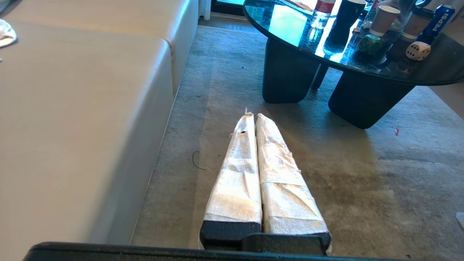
Q1. I'm wondering whether the beige die is less wide than 50 mm. Yes or no?
A1. no

Q2. If I'm looking through this camera, how far away is the beige die, in millimetres? Number only.
A2. 789

